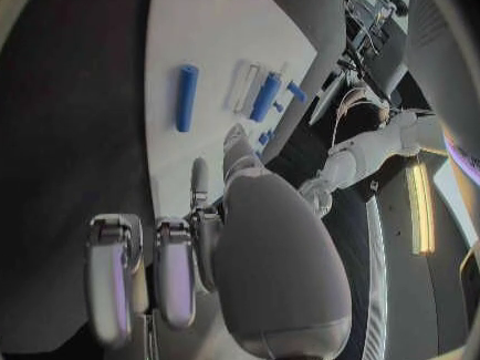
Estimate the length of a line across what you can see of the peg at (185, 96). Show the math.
True size ~ 5.0 cm
Edges: (181, 132), (189, 65)
Apparent size = sqrt((189 - 181)**2 + (132 - 65)**2) = 67 px
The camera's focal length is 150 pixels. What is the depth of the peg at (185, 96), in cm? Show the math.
Distance from the camera = focal length * true size / apparent size = 150 * 5.0 / 67 = 11.2 cm
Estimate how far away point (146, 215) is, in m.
0.20
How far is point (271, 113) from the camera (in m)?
0.30
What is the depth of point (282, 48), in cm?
17.0
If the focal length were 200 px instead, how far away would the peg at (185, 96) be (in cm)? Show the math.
Distance from the camera = focal length * true size / apparent size = 200 * 5.0 / 67 = 14.9 cm
